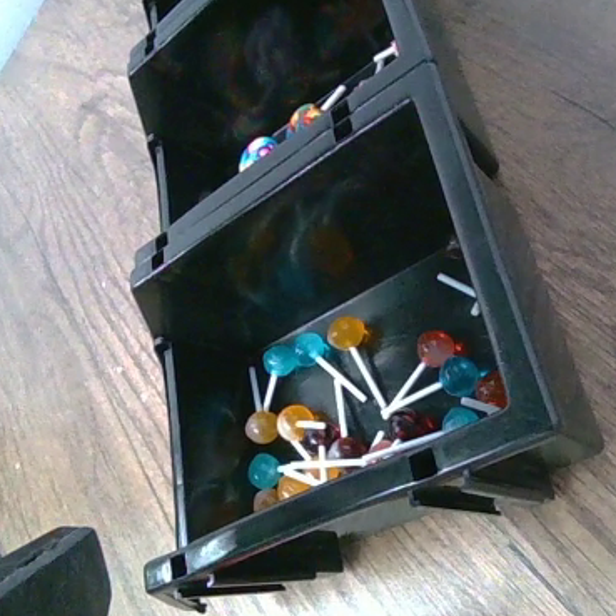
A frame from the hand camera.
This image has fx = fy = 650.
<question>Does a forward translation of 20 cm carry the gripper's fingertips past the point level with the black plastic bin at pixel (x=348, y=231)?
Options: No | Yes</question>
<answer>Yes</answer>
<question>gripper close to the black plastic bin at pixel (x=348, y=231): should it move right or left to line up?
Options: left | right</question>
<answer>left</answer>
